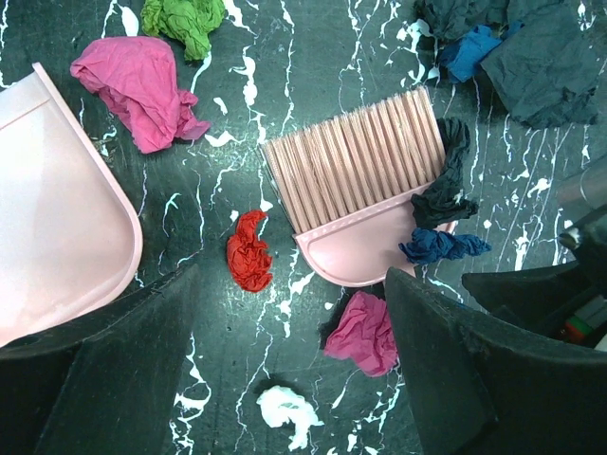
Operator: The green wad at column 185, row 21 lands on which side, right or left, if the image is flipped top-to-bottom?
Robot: Left
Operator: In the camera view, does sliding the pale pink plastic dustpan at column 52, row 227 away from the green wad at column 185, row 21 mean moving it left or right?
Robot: Left
